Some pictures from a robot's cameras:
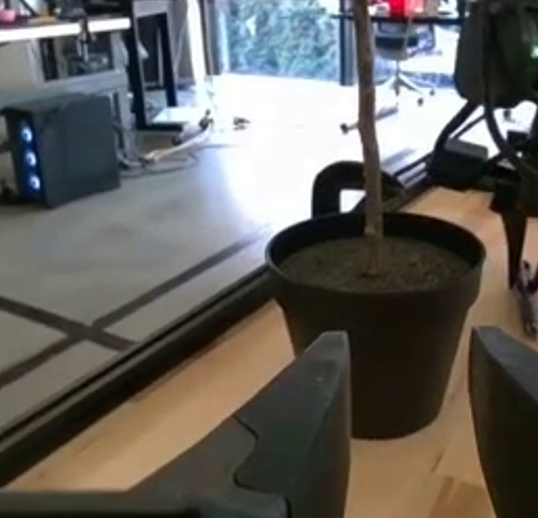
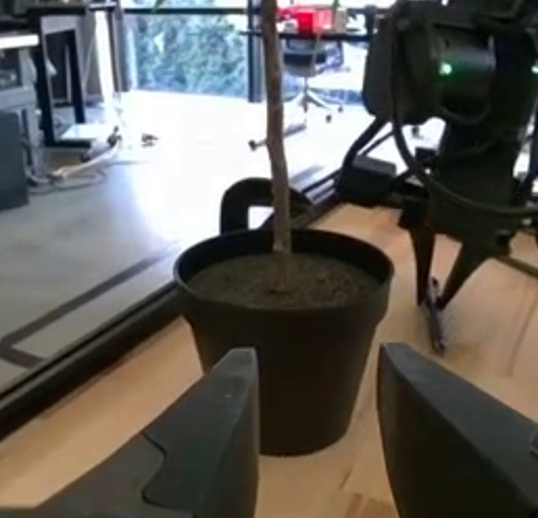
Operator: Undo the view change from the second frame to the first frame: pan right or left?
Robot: right
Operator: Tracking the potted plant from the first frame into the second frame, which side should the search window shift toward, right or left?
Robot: left
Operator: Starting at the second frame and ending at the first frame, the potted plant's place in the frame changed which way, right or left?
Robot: right
